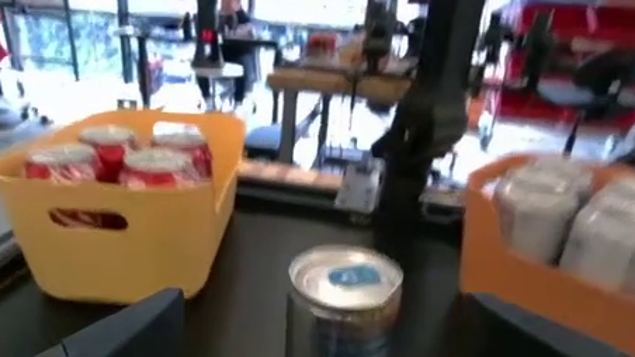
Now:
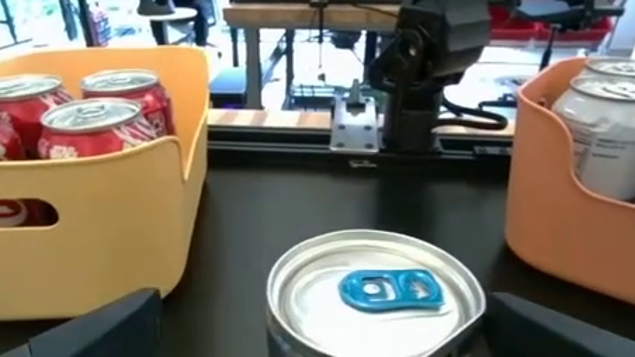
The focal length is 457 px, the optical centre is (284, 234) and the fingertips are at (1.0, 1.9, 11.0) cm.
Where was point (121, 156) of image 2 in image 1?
[175, 191]
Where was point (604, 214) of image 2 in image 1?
[521, 269]
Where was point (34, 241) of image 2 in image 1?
[108, 241]
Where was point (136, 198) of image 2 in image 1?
[181, 221]
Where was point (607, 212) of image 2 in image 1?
[523, 268]
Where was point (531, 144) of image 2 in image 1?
[475, 214]
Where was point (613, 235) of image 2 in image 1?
[527, 286]
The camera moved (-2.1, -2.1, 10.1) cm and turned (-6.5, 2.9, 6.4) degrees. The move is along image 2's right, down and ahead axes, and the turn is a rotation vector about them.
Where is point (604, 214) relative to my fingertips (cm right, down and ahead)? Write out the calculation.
In image 1: (521, 269)
Lens distortion: small
With the camera's turn undone = (521, 269) rotated by (6.5, -2.9, -6.4) degrees = (492, 192)
Parallax in x = 492 - 604 = -112 px
Pixels from centre = 492 - 284 = 208 px
Depth = (focal length * move right - pixels from centre * move ahead) / parallax = (457 * (-2.1) - 208 * 10.1) / (-112) = (-959.7 - 2100.8) / (-112) = -3060.5 / (-112) = 27.3 cm
Right of the camera: about 19.4 cm
Down from the camera: about -1.3 cm
From the fingertips = (right, down, depth) - fingertips = (19.4, -1.3, 27.3) - (1.0, 1.9, 11.0) = (18.4, -3.2, 16.3) cm
Between the fingers? no
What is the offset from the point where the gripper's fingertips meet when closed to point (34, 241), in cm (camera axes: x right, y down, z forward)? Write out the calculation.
In image 1: (108, 241)
Lens distortion: small
With the camera's turn undone = (108, 241) rotated by (6.5, -2.9, -6.4) degrees = (79, 210)
Parallax in x = 79 - 34 = 45 px
Pixels from centre = 79 - 284 = -205 px
Depth = (focal length * move right - pixels from centre * move ahead) / parallax = (457 * (-2.1) - (-205) * 10.1) / 45 = (-959.7 - (-2070.5)) / 45 = 1110.8 / 45 = 24.7 cm
Right of the camera = (x - centre x) * depth / focal length = (34 - 284) * 24.7 / 457 = -13.5 cm
Down from the camera = (y - centre y) * depth / focal length = (241 - 234) * 24.7 / 457 = 0.4 cm
From the fingertips = (right, down, depth) - fingertips = (-13.5, 0.4, 24.7) - (1.0, 1.9, 11.0) = (-14.5, -1.5, 13.7) cm
Between the fingers? no
